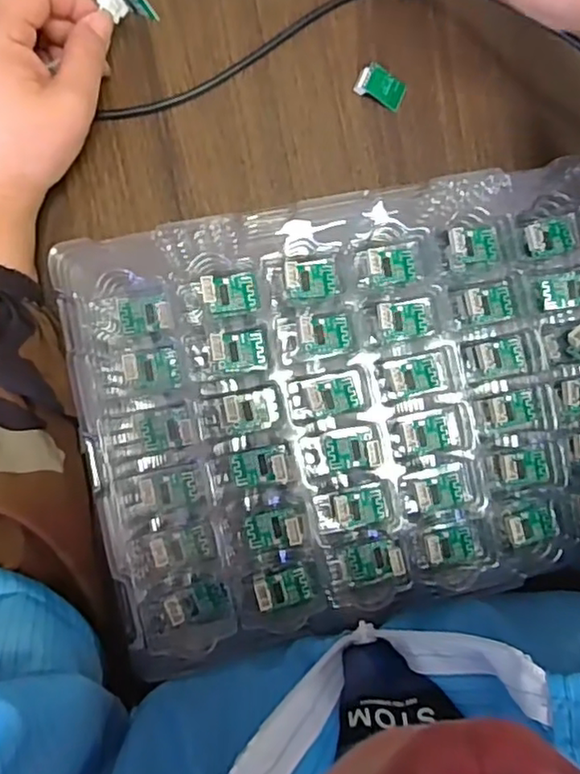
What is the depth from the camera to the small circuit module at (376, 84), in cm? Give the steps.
Opposite edges: (359, 74), (403, 97)
Real span across the line of sight ≈ 3.0 cm
Apparent span = √((403 - 359)² + (97 - 74)²) = 50 px
Focal length ≈ 610 px
Depth = focal length × real span / apparent span = 610 × 3.0 / 50 = 36.6 cm
